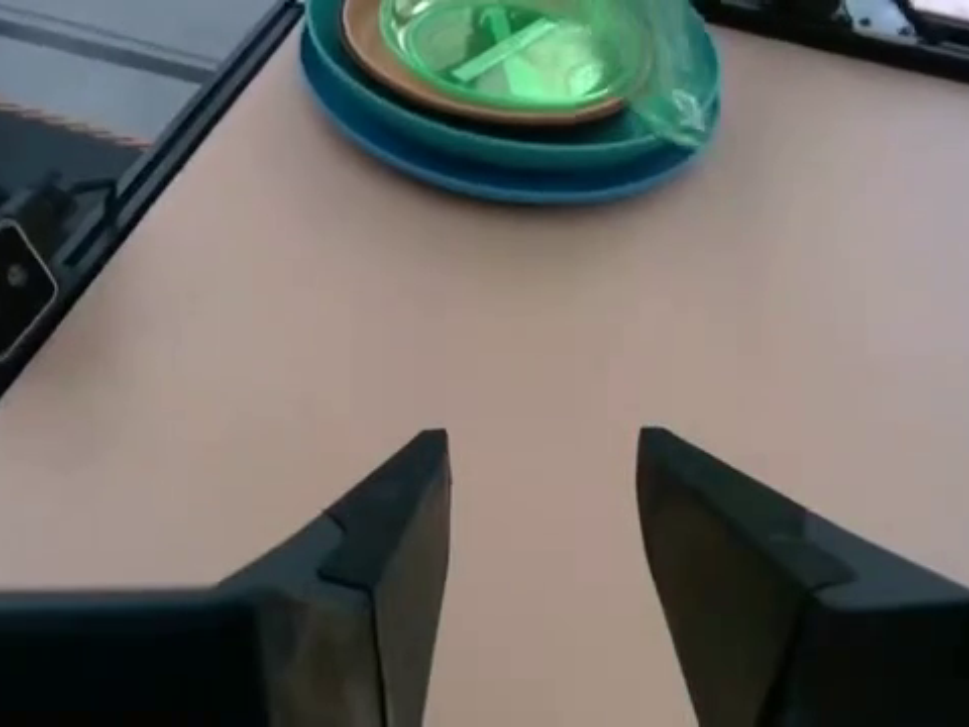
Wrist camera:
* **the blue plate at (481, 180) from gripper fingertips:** 254 millimeters.
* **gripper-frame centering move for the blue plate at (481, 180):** Left 8 millimeters, then up 26 millimeters.
